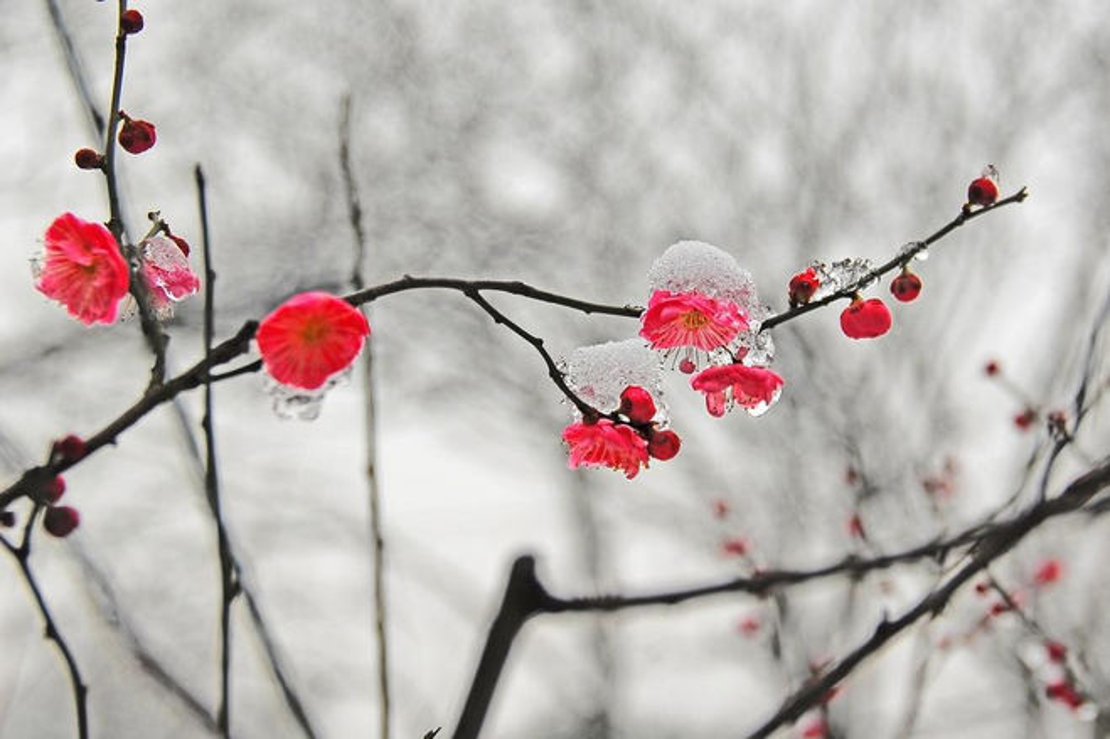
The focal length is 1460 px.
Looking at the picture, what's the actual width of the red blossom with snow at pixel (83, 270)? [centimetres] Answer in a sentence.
That'd be about 2.5 centimeters.
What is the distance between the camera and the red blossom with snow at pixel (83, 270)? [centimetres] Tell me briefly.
About 31.8 centimeters.
